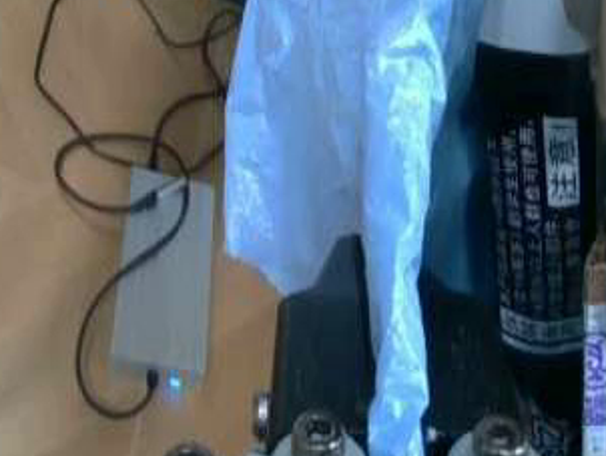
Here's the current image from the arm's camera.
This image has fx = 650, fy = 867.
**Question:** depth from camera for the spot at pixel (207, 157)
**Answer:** 111.8 centimetres.

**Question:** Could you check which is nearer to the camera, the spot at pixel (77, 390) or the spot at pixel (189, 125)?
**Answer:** The spot at pixel (77, 390).

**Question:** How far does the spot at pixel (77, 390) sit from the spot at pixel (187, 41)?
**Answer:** 55.0 centimetres.

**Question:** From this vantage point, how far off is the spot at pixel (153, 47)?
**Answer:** 118.2 centimetres.

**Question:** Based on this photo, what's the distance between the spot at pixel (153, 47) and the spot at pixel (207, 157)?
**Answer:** 19.7 centimetres.

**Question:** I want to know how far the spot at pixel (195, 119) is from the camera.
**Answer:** 114.7 centimetres.

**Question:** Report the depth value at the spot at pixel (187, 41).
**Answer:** 121.8 centimetres.

